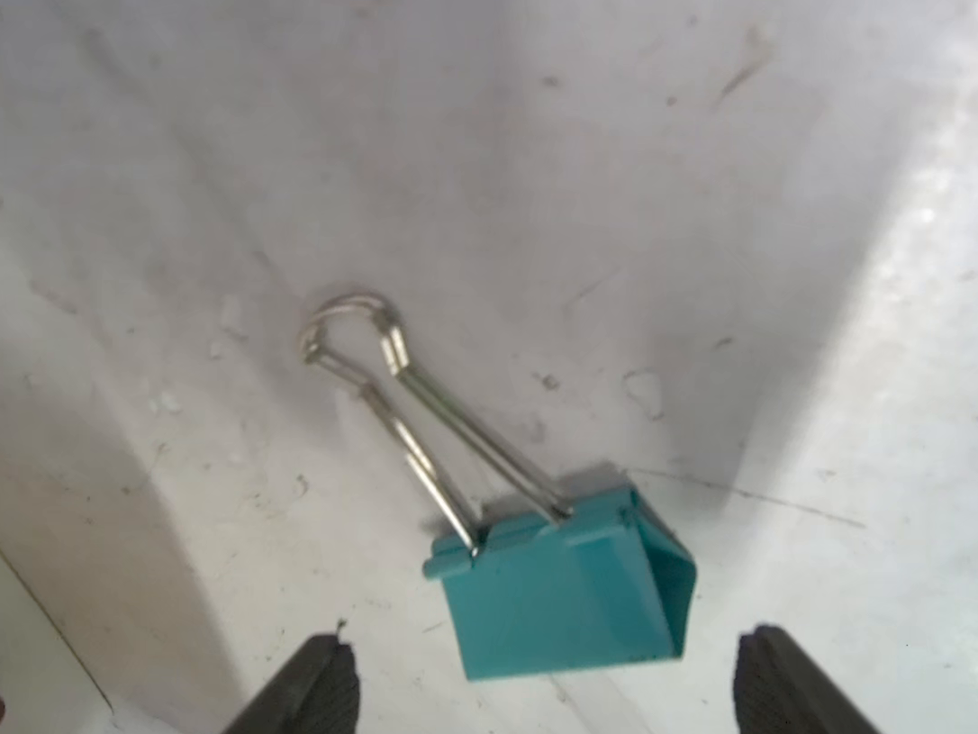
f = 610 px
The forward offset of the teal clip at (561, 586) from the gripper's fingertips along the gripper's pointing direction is 0.7 inches.
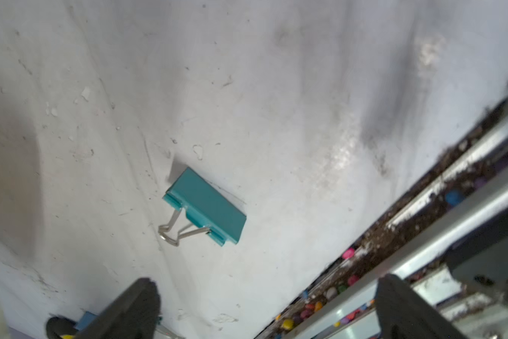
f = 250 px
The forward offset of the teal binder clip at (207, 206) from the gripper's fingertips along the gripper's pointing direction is 2.4 inches.
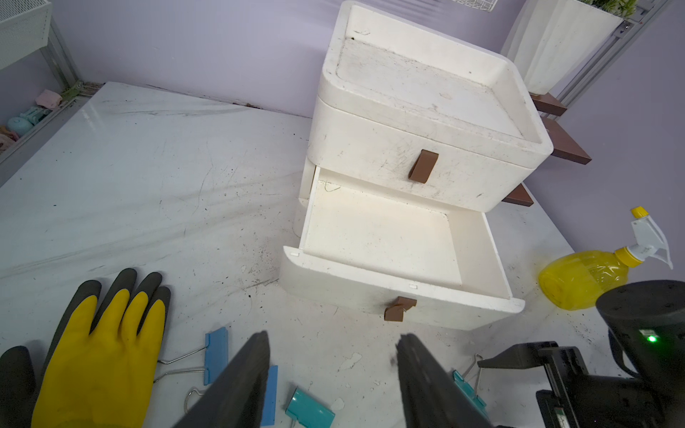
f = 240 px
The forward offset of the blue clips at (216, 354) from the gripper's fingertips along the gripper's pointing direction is 4.6 inches.
